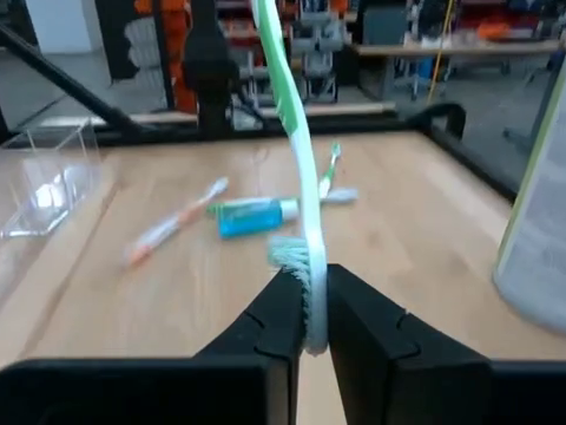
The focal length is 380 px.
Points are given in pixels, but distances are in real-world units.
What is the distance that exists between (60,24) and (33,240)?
5.077 m

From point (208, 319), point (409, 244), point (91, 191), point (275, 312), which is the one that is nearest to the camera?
point (275, 312)

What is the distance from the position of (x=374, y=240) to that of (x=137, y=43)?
8.549ft

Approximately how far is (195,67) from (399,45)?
188.0 centimetres

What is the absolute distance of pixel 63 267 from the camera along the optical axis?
0.370 meters

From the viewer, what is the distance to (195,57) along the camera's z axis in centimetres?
57.4

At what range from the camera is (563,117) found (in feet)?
0.829

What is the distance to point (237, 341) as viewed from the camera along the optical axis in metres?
0.062

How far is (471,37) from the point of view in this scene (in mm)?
2313

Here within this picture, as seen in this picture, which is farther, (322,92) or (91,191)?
(322,92)

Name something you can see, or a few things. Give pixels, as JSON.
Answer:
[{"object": "handle", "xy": [275, 71]}]

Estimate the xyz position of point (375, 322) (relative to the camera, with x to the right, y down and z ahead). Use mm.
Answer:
(17, 20, 70)

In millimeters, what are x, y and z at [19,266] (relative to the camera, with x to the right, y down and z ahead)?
(-264, 54, 372)

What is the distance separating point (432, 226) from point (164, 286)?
0.963 feet

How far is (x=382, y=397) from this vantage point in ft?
0.203

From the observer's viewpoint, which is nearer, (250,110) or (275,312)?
(275,312)

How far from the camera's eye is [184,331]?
30.2 cm

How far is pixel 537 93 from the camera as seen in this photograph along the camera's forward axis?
394.6 cm
